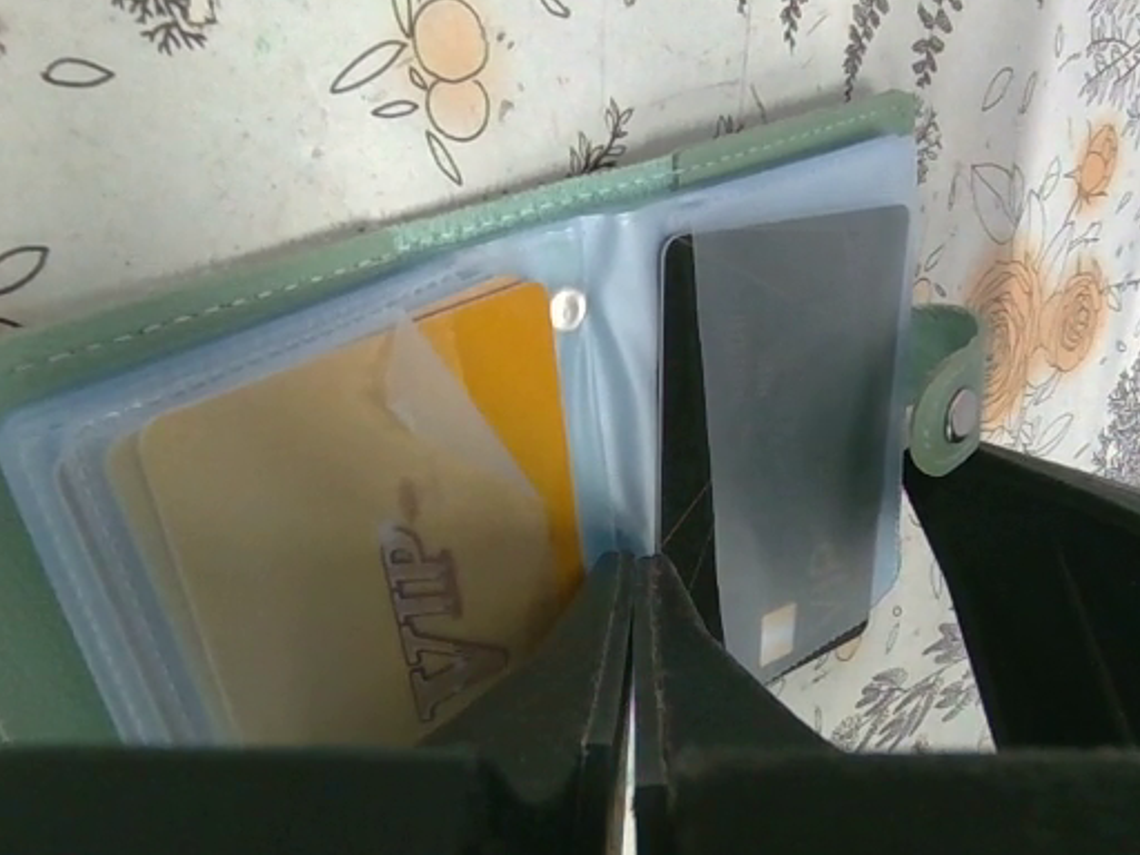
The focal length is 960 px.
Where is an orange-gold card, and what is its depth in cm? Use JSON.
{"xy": [359, 486], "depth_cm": 10.9}
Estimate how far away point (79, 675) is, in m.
0.094
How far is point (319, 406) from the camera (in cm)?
10.3
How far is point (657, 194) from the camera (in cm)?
13.4
